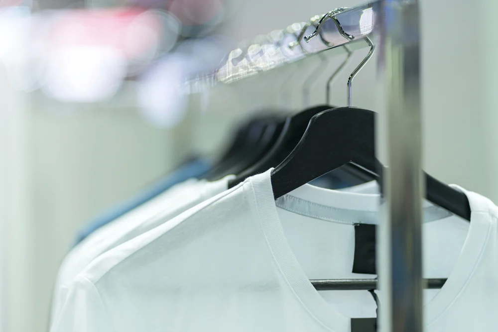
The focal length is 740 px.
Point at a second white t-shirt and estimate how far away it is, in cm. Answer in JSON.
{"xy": [131, 229], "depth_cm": 73.6}
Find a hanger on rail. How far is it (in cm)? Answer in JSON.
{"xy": [349, 148], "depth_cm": 64.1}
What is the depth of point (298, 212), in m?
0.72
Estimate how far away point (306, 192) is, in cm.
72.3
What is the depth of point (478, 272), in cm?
66.7
